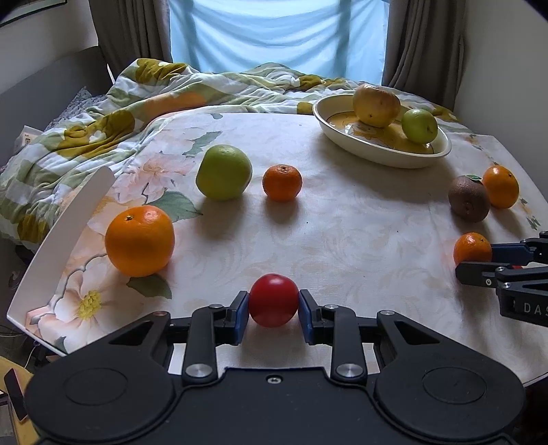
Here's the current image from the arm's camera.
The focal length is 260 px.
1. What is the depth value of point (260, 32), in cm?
Its depth is about 111 cm.
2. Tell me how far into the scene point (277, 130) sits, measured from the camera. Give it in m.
0.32 m.
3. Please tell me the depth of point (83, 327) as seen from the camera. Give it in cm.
It's about 15 cm away.
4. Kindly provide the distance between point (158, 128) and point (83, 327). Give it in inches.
Looks like 28 in.
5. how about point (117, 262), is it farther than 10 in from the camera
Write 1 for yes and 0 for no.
0
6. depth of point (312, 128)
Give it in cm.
Around 33 cm.
